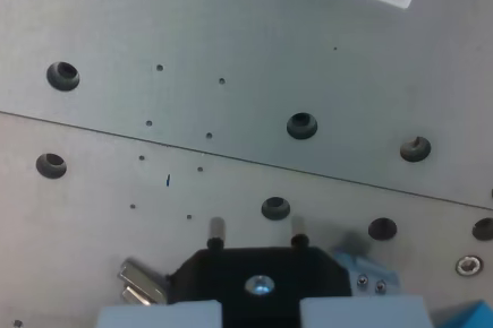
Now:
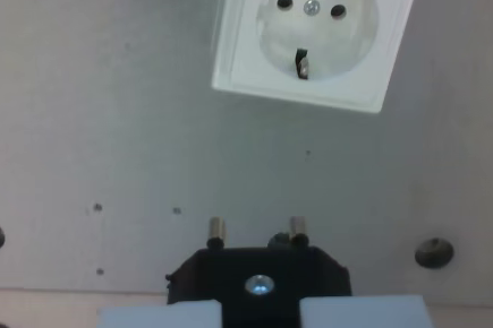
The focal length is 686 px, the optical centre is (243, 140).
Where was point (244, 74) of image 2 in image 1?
out of view
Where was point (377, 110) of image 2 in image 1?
[406, 6]
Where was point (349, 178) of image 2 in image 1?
[363, 75]
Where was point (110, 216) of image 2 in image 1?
[169, 76]
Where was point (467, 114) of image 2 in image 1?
[462, 36]
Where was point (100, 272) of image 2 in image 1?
[149, 123]
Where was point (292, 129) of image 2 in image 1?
[327, 26]
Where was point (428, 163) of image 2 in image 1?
[426, 72]
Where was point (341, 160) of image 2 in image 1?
[360, 58]
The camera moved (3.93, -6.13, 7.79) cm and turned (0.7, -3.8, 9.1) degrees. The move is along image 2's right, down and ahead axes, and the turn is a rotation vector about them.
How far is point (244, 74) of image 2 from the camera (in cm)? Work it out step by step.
Same point in image 1: out of view, so can't triangulate
Estimated depth ≈ 22.9 cm
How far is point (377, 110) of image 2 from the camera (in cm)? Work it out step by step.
Same point in image 1: (406, 6)
Lens distortion: small
Without the rotation = (406, 6) rotated by (-0.7, 3.8, -9.1) degrees = (431, -16)
Parallax in y = -16 − 110 = -126 px
Pixels from centre = -16 − 140 = -156 px
Depth = (focal length × move down − pixels from centre × move ahead) / parallax = (686 × (-6.13) − (-156) × 7.79) / (-126) = (-4205.18 − (-1215.24)) / (-126) = -2989.94 / (-126) = 23.7 cm
